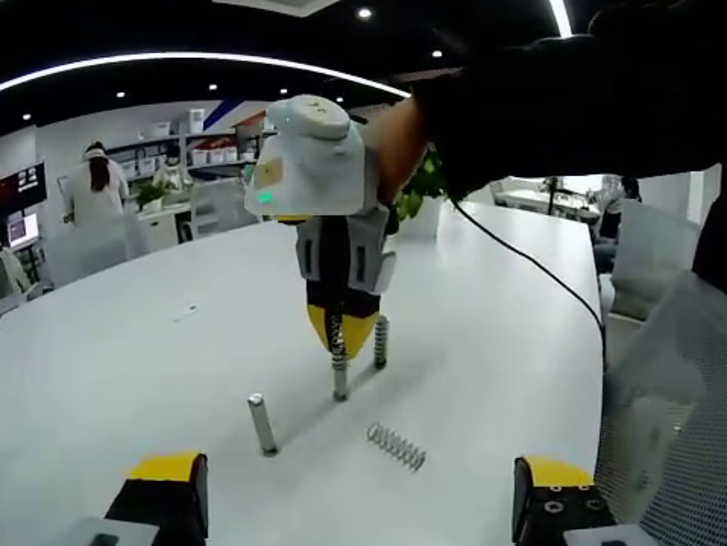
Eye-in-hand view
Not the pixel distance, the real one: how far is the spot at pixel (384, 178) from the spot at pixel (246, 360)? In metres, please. About 0.265 metres.
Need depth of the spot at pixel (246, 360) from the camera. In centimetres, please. 35.6 centimetres, roughly.
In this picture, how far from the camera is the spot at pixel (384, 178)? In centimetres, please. Depth: 22.4 centimetres.
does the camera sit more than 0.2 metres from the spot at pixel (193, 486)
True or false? false
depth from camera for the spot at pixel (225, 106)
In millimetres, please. Looks like 4782 millimetres.
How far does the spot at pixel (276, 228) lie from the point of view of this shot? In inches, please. Close to 46.5 inches.
